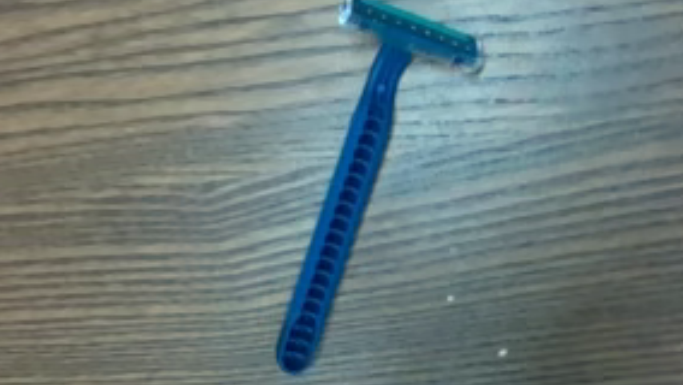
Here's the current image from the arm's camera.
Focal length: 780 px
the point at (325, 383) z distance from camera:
24.9cm.
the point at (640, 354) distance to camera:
23.0cm.
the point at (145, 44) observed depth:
25.7cm.
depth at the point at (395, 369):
24.4cm.
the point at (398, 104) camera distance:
24.1cm.
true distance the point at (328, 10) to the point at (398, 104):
3.7cm.
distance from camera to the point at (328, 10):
24.4cm.
